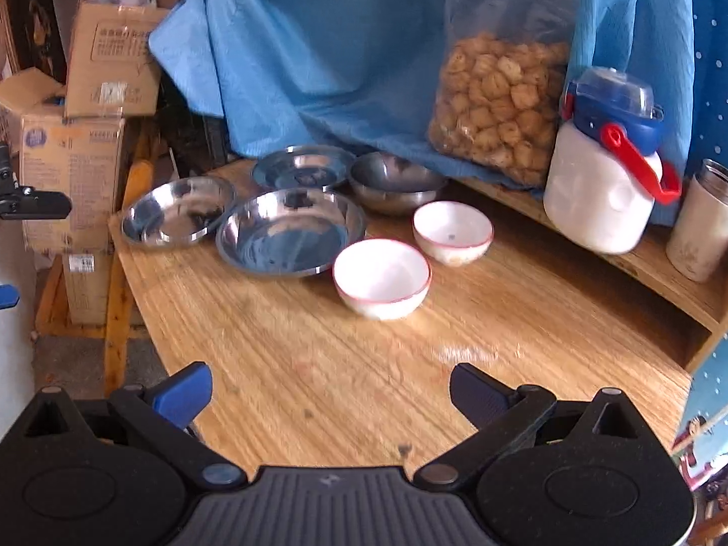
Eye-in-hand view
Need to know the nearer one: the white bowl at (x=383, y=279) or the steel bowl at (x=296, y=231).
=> Looks like the white bowl.
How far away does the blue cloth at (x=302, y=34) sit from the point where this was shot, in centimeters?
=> Roughly 50.5 cm.
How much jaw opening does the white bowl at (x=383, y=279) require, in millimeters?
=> Best guess: 85 mm.
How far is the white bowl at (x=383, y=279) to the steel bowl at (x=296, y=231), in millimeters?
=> My estimate is 133 mm.
